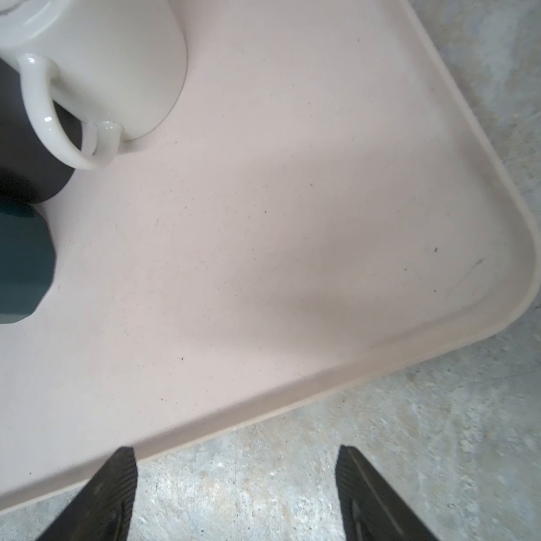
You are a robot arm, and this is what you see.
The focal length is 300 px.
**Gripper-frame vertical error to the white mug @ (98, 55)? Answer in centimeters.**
The up/down offset of the white mug @ (98, 55) from the tool axis, in the gripper frame, is 11.6 cm up.

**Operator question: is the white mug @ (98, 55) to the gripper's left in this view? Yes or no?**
Yes.

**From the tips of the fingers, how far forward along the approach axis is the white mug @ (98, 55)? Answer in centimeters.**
Along the tool axis, the white mug @ (98, 55) sits beyond the tool tip by 11.1 cm.

